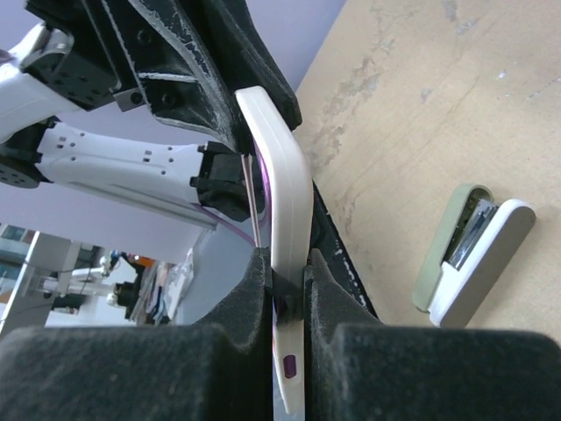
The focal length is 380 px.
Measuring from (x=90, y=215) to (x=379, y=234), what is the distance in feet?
2.560

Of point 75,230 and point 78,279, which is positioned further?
point 78,279

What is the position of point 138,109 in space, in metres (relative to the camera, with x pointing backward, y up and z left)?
(-0.729, 0.191, 0.267)

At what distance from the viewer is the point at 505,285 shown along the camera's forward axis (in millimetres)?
254

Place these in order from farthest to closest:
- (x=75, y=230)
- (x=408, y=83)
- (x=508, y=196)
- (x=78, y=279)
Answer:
(x=78, y=279) → (x=75, y=230) → (x=408, y=83) → (x=508, y=196)

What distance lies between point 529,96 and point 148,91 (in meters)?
0.271

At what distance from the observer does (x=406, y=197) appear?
1.206ft

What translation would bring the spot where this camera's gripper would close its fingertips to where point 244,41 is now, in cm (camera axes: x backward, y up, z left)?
(-0.5, 8.6, 1.8)

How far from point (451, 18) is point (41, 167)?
490 mm

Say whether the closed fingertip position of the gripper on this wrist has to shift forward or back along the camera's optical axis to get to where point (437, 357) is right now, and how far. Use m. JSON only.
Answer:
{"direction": "back", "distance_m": 0.117}

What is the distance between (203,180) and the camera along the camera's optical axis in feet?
1.526

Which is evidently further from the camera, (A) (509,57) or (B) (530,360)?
(A) (509,57)

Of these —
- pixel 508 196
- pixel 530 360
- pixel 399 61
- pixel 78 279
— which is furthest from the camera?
pixel 78 279

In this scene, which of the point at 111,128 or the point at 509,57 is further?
the point at 111,128

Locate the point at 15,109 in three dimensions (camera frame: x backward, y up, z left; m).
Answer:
(-0.365, 0.095, 0.249)

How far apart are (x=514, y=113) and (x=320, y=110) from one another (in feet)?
1.118

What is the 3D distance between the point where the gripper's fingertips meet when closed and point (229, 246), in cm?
62.9

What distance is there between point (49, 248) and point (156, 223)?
44.4 centimetres

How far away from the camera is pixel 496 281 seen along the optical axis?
0.854 feet

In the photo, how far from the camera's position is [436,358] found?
0.106 feet

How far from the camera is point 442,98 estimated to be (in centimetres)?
36.3

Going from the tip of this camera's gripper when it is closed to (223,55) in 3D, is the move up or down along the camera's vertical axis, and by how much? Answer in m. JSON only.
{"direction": "up", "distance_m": 0.083}

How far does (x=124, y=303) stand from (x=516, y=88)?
5.478 feet

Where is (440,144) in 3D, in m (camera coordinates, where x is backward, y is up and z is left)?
(-0.348, 0.061, -0.149)

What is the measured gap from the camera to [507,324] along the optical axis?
0.802 ft

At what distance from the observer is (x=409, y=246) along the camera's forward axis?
34.4 cm

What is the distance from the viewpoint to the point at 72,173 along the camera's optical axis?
473 mm
